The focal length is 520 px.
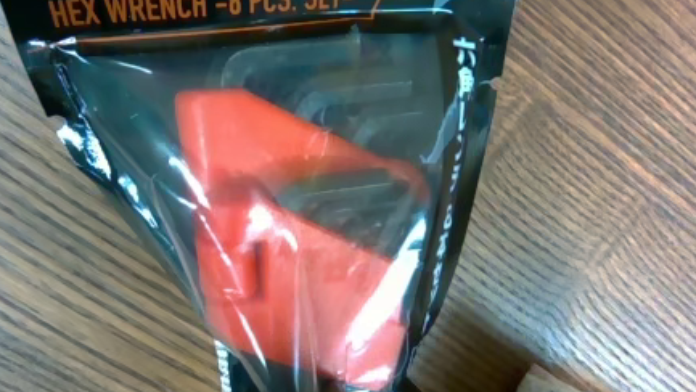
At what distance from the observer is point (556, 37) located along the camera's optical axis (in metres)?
0.12

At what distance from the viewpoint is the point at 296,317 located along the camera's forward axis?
0.08 meters

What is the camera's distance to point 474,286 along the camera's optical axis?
11.7 cm

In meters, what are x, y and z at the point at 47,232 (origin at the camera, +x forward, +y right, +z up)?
(0.094, -0.057, -0.007)

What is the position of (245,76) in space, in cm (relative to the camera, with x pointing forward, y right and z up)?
(8.3, -1.7, 1.9)

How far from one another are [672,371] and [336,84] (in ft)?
0.37

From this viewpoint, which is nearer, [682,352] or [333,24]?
[333,24]

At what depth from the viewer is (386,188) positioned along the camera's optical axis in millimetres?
90

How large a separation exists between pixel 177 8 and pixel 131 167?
2.6 centimetres

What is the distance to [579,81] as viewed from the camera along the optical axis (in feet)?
0.39

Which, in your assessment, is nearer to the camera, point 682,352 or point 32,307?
point 32,307

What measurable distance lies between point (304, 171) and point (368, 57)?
0.02 m

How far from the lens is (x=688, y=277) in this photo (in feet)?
0.43

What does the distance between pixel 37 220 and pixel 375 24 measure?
2.81 inches

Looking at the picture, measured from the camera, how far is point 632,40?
4.71 inches

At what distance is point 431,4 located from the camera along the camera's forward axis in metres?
0.09

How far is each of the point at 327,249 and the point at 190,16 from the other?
4.3 cm

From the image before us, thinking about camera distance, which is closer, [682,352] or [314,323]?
[314,323]

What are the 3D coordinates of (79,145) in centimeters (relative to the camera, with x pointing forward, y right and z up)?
(8.3, -4.4, 0.8)

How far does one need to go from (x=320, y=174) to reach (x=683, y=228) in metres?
0.09

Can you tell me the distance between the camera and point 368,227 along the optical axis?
0.292 ft
